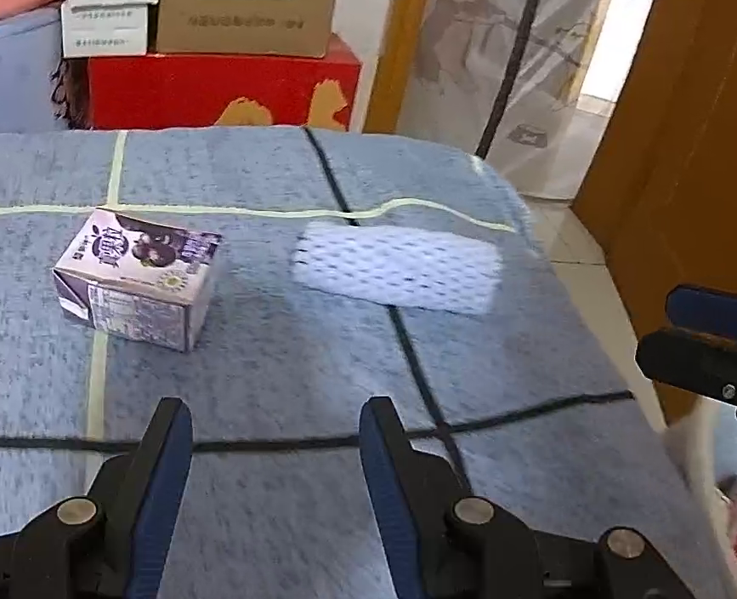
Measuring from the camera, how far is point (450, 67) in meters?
1.213

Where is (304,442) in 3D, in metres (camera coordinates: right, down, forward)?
(-0.027, 0.063, 0.222)

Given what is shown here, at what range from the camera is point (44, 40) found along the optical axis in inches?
20.90

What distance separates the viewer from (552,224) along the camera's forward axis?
1.507m

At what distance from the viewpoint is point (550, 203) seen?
159.1 cm

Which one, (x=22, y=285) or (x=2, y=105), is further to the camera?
(x=2, y=105)

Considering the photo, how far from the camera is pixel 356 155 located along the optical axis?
1.323ft

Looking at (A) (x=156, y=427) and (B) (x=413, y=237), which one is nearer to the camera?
(A) (x=156, y=427)

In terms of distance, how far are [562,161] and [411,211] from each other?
1335mm

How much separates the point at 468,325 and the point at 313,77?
0.548 m

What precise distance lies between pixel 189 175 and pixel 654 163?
1271 mm

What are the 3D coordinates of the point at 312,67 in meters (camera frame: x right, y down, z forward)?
(-0.073, -0.332, 0.696)

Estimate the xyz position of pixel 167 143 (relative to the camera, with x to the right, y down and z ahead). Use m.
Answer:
(-0.152, -0.120, 0.366)

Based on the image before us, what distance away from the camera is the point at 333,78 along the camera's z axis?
2.365ft

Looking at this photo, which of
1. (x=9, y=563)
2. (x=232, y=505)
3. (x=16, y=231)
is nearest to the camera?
(x=9, y=563)

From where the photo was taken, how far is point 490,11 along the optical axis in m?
1.118

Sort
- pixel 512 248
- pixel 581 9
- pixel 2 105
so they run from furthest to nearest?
pixel 581 9
pixel 2 105
pixel 512 248

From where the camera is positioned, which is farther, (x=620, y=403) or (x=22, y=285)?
(x=620, y=403)

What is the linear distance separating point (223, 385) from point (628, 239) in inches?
53.14

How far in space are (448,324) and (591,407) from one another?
95 mm

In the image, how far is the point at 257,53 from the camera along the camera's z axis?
65.7 centimetres

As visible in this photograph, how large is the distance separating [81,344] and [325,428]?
0.124m

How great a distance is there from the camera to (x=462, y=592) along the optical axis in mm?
69
